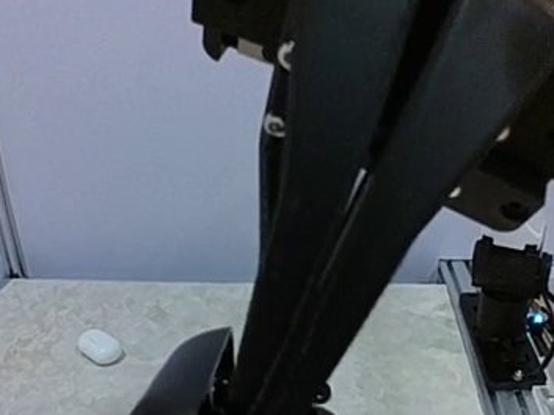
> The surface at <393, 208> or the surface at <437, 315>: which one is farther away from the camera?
the surface at <437, 315>
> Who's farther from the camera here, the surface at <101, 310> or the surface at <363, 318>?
the surface at <101, 310>
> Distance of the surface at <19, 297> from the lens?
766 mm
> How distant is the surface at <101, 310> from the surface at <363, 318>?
716 mm
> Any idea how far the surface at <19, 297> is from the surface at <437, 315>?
622 mm
